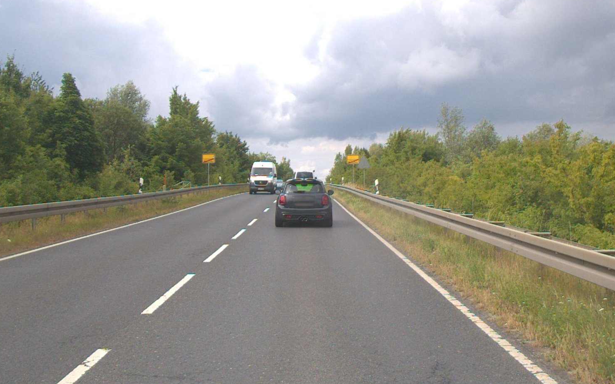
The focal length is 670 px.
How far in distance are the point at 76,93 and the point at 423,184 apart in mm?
16309

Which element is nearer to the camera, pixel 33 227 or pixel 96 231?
pixel 33 227

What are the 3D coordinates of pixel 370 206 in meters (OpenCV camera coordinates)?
(2.66, 0.58, 28.33)

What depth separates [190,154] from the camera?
57.0 meters

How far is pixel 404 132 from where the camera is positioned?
59451mm

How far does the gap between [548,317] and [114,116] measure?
178 feet

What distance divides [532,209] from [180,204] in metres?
20.2

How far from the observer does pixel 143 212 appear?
83.6 feet

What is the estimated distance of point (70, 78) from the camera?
1235 inches

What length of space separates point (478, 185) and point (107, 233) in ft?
36.0

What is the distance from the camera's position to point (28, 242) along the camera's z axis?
14.4 meters

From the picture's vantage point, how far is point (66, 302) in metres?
8.16

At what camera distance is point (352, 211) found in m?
29.3

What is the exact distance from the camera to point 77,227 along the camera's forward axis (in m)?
18.5

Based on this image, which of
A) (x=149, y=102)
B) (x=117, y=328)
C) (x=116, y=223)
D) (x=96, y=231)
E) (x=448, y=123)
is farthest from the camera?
(x=149, y=102)

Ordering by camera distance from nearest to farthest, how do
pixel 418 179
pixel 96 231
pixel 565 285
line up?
pixel 565 285, pixel 96 231, pixel 418 179

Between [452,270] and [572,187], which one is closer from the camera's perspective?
[452,270]

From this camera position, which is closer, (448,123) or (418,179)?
(418,179)

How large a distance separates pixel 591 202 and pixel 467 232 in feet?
9.59

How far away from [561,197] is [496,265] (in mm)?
5508

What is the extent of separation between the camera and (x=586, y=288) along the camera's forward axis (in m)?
7.33

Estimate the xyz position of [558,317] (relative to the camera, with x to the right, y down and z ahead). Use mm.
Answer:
(2386, 1135, 6404)

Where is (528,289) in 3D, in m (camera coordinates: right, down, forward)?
(2.55, 1.07, 7.74)
